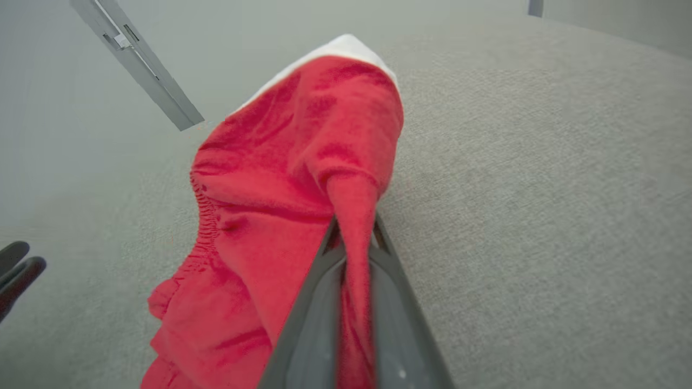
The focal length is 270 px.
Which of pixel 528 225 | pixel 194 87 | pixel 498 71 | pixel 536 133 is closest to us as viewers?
pixel 528 225

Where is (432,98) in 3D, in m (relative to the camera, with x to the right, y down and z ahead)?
(0.081, -0.088, 0.244)

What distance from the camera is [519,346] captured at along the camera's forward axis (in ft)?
0.388

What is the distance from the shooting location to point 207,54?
607mm

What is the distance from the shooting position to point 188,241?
0.203m

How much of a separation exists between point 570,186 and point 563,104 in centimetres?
8.4

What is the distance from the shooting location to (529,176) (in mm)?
166

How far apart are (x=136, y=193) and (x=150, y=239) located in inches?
3.56

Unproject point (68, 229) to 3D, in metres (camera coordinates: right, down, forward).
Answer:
(-0.293, 0.038, 0.271)

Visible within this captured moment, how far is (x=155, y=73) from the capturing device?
60.6 cm

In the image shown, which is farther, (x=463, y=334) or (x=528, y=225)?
(x=528, y=225)

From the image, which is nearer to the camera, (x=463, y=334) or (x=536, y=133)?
(x=463, y=334)

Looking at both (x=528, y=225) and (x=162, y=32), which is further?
(x=162, y=32)

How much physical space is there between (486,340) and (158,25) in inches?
29.90

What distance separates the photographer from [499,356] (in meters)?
0.118

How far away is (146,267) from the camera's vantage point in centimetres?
19.9

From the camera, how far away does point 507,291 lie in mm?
132

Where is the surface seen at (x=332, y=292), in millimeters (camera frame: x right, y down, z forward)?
(-3, 25, 68)

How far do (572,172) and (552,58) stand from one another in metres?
0.148

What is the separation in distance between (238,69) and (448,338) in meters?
0.709

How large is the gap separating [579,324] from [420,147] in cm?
13.9

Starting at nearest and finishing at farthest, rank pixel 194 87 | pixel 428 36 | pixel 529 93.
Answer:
pixel 529 93 → pixel 428 36 → pixel 194 87

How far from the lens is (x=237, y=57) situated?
24.62 inches
